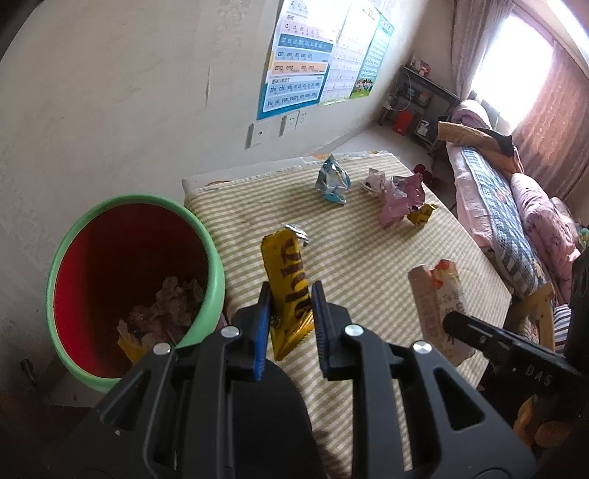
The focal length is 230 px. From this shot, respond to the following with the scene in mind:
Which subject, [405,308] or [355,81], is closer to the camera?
[405,308]

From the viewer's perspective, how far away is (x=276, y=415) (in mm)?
142

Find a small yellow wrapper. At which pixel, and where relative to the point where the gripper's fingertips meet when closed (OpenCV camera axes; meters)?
(420, 214), offset (0.245, -0.069, 0.254)

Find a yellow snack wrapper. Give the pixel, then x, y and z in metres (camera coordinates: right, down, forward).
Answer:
(285, 273), at (-0.003, 0.019, 0.105)

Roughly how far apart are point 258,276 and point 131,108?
14.70 inches

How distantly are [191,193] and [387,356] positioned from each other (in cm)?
32.4

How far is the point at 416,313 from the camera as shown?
0.272 metres

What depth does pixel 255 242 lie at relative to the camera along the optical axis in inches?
11.26

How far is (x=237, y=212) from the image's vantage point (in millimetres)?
314

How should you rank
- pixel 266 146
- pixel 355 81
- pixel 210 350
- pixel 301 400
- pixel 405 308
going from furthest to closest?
pixel 355 81 → pixel 266 146 → pixel 405 308 → pixel 301 400 → pixel 210 350

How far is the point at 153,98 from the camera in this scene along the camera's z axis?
1.026 feet

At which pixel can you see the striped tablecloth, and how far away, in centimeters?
[367, 265], 30.7 centimeters

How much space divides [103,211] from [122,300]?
17.1cm

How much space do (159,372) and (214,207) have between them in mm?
273

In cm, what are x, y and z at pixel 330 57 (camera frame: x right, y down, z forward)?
(14.6, -68.8, 69.2)

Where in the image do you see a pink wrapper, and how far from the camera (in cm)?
(399, 201), 34.4 cm

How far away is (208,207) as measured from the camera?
30.3cm

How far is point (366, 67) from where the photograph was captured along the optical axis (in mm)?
1019

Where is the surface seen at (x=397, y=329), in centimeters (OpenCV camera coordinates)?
(13.4, 12.6, 25.2)

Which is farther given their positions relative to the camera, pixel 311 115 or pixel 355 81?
pixel 355 81

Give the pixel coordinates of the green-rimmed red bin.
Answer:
(205, 258)

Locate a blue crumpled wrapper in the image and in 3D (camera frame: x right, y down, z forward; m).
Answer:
[333, 180], at (0.067, -0.085, 0.364)

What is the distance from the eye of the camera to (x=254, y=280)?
25.5 cm
